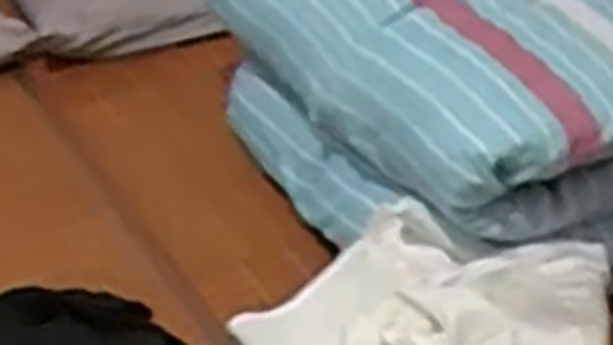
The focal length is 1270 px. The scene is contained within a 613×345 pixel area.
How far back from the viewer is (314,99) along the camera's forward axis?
1.50 meters

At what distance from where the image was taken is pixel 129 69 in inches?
78.61

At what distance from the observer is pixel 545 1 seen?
1.48 metres

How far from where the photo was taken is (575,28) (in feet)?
4.72

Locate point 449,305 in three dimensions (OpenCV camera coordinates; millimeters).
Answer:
(145, 136, 1294)

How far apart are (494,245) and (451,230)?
0.05m

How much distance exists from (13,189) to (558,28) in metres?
0.73

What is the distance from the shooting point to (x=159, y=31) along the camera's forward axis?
2004 mm

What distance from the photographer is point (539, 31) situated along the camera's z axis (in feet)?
4.61

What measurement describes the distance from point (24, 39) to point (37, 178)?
0.36m

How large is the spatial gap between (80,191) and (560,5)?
25.82 inches

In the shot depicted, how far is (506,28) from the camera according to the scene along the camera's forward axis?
4.628 feet

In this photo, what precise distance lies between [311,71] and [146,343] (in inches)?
17.62

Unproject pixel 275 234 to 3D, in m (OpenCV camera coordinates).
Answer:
(-0.051, 0.101, 2.054)

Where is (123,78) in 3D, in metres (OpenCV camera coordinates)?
(-0.290, -0.149, 1.997)

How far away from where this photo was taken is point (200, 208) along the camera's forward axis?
204.6 cm

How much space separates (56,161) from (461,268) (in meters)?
0.64

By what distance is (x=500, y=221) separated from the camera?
1.29 meters
